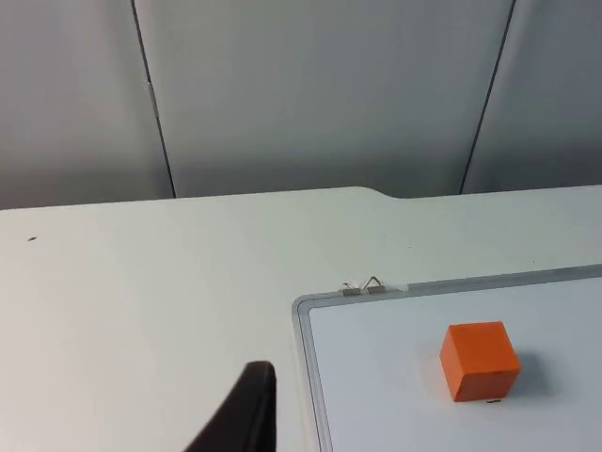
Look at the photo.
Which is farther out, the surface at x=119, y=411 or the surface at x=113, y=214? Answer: surface at x=113, y=214
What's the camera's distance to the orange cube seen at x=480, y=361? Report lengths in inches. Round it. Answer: 19
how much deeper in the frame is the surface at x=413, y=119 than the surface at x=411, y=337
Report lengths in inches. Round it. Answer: 6
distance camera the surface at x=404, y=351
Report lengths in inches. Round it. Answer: 22
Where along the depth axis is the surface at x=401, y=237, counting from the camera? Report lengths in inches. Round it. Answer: 27
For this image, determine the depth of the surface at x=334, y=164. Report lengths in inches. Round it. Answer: 30
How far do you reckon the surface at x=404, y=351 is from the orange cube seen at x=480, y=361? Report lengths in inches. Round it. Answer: 3
